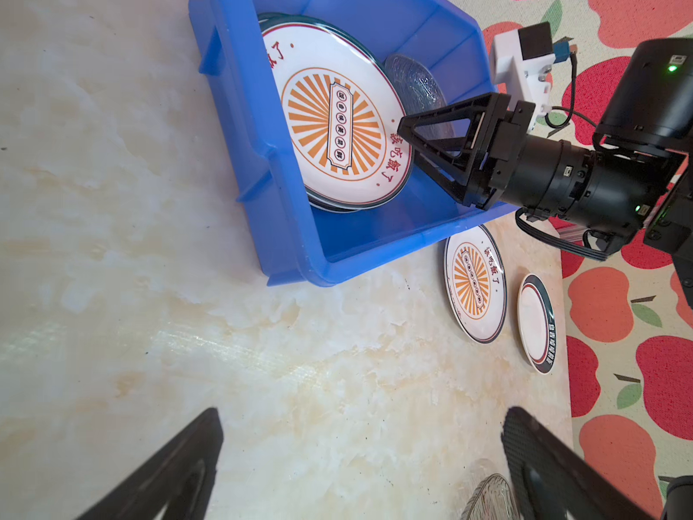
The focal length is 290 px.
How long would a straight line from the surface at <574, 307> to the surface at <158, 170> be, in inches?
37.3 in

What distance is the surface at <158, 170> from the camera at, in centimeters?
21.2 cm

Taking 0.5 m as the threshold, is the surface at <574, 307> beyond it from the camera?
yes

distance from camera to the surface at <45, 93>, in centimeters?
18.3 cm

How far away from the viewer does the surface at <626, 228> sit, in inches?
8.4 in

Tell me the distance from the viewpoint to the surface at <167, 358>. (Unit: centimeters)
19.9 cm

